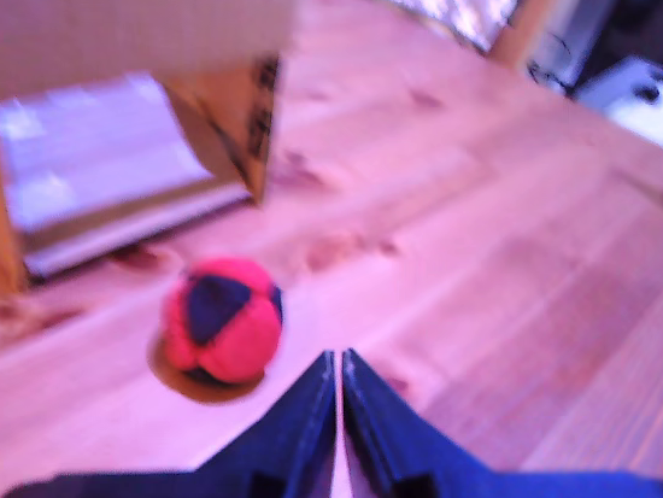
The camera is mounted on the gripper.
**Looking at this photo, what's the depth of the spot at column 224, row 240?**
13.0 inches

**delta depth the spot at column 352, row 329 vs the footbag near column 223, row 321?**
2.6 inches

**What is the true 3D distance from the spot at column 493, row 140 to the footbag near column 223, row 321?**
13.8 inches

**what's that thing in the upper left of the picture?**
it looks like a cardboard box with an open side.

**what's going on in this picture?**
a robot gripper with dark fingers is pointing over a wooden surface, with a small red and black ball in front of it and an open cardboard box to the left.

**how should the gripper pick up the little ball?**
open the fingers wide enough to fit around it, then close them gently on both sides since it looks soft.

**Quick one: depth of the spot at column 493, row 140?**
19.4 inches

